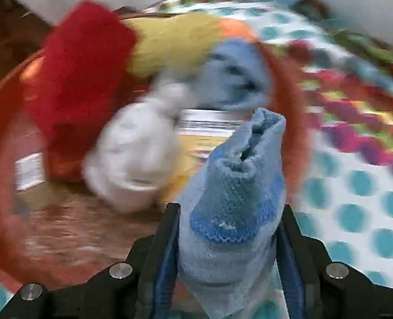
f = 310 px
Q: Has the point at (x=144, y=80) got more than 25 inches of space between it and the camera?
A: Nope
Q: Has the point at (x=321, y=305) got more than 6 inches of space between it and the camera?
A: Nope
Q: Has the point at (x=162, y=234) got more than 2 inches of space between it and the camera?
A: Yep
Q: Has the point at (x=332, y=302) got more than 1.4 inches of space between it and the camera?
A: Yep
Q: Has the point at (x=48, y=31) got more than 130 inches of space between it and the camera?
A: Nope
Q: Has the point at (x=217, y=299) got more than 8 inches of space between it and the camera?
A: Nope
